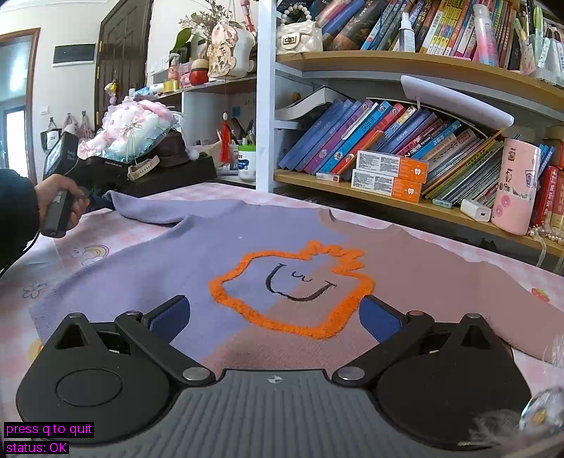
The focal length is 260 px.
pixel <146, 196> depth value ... 0.575 m
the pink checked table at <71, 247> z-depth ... 0.320 m
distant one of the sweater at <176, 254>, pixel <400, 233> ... pixel <400, 233>
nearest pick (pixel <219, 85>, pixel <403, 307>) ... pixel <403, 307>
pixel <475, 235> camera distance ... 0.539 m
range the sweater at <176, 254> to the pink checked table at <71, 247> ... 0.197 m
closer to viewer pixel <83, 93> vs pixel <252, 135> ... pixel <252, 135>
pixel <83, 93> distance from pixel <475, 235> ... 3.030 m
